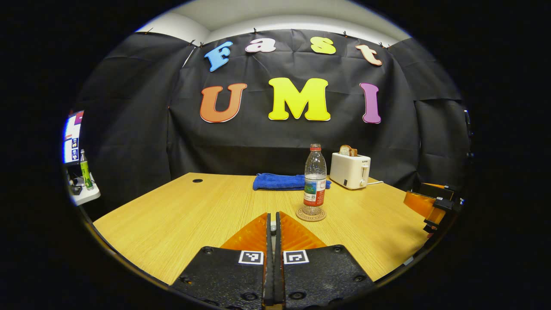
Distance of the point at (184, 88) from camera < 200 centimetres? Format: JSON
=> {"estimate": true}
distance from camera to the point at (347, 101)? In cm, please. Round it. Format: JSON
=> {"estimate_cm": 65}
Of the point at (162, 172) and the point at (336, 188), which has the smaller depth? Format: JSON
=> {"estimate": "point at (336, 188)"}
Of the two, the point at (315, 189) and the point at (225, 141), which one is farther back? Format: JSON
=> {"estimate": "point at (225, 141)"}
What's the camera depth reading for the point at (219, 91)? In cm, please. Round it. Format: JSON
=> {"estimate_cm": 72}
